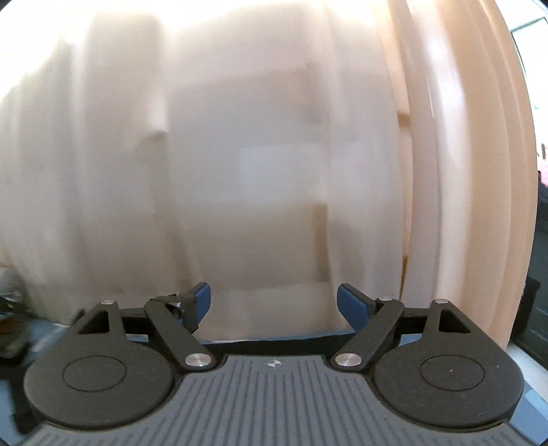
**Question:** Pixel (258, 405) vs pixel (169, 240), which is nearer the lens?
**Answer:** pixel (258, 405)

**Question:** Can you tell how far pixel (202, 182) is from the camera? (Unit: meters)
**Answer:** approx. 0.455m

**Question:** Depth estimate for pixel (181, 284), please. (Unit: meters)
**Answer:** approx. 0.500m

